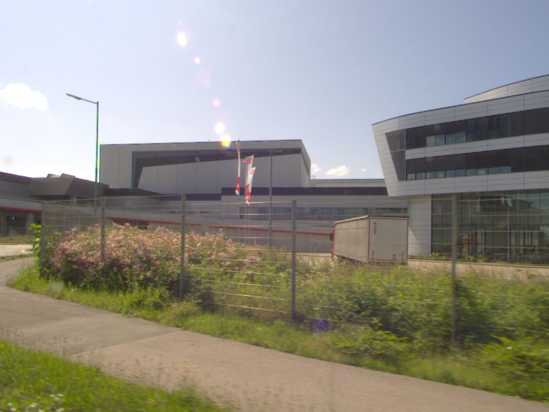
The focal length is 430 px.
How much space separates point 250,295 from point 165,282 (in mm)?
1868

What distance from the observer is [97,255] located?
32.7 ft

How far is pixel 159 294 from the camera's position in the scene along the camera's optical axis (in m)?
7.82

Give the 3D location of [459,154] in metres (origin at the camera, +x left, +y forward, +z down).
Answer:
(-22.96, 53.41, -6.20)

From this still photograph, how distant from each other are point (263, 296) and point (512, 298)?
4.02 meters

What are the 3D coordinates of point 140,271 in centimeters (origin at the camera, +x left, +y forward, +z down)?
(286, 899, 134)

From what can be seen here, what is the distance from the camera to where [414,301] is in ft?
23.0

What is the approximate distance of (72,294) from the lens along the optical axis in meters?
9.04

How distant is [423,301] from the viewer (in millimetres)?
6880

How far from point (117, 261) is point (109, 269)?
0.97ft

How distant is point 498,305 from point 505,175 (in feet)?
164

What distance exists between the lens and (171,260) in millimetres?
9043

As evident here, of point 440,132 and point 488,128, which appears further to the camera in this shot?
point 440,132

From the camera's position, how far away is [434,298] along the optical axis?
6617 millimetres

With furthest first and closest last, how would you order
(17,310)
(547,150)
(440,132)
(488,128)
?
1. (440,132)
2. (488,128)
3. (547,150)
4. (17,310)

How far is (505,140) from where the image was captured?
1977 inches

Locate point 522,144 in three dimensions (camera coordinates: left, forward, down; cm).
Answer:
(-2822, 4904, -667)

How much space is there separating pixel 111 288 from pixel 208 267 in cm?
228

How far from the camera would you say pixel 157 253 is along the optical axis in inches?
344

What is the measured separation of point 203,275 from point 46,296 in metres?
3.64

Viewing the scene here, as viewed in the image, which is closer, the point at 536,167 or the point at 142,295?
the point at 142,295

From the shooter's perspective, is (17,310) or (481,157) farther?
(481,157)

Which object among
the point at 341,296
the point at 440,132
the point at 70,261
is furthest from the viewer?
the point at 440,132
